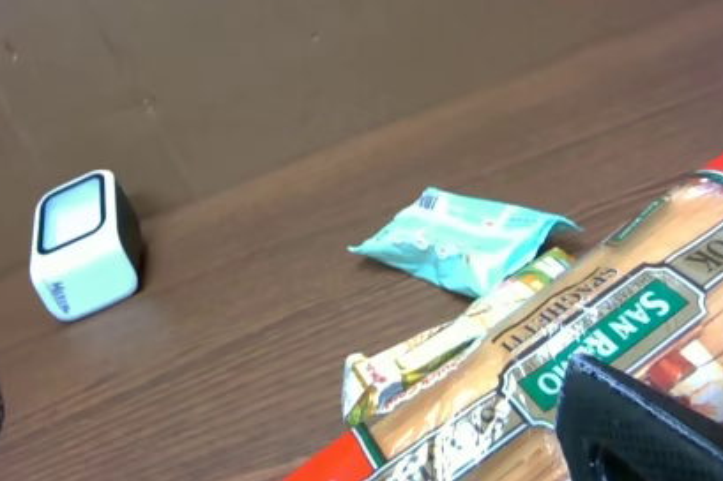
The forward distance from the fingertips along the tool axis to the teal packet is 25 cm.
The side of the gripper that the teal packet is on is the right.
